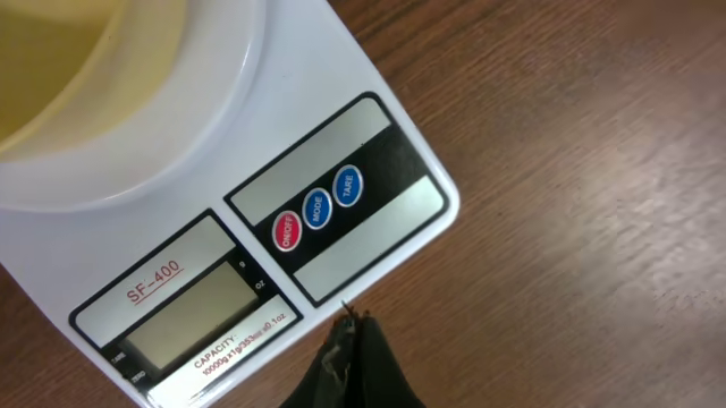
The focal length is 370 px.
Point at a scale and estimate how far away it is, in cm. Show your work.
Location: (195, 237)
Opposite edges: (49, 317), (376, 71)
Span in pixels = √((376 - 49)² + (317 - 71)²) = 409 px
Real span ≈ 15.2 cm
Depth = focal length × real span / span in pixels = 370 × 15.2 / 409 = 13.8 cm
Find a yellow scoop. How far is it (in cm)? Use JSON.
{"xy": [89, 49], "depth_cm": 11.3}
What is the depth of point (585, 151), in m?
0.164
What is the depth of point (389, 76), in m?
0.158
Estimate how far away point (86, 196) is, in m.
0.122
